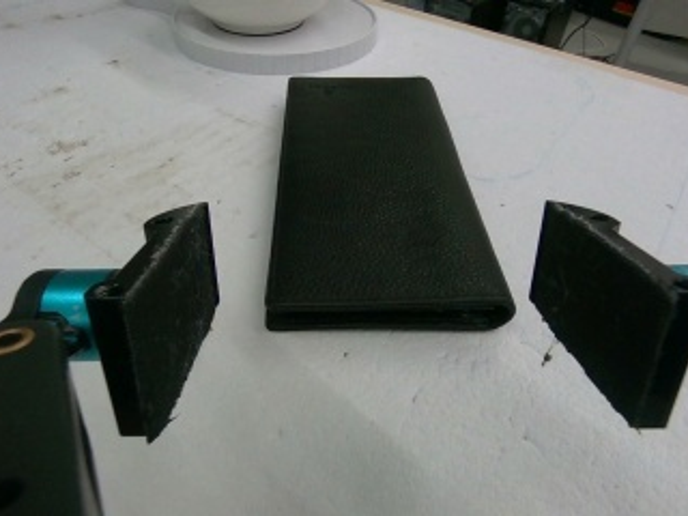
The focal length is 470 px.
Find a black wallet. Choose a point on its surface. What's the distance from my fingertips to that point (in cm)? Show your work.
Where the fingertips would meet: at (373, 293), depth: about 11.2 cm
Black wallet: at (383, 263), depth: about 18.4 cm
Ahead = object depth - fingertip depth = 18.4 - 11.2 = 7.2 cm
Right of the fingertips: about 1.0 cm
Down from the fingertips: about -0.7 cm
Straight-line distance = sqrt(ahead^2 + right^2 + down^2) = sqrt(7.2^2 + 1.0^2 + (-0.7)^2) = 7.3 cm
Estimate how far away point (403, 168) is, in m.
0.229
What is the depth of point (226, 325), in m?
0.179
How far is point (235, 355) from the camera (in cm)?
16.9
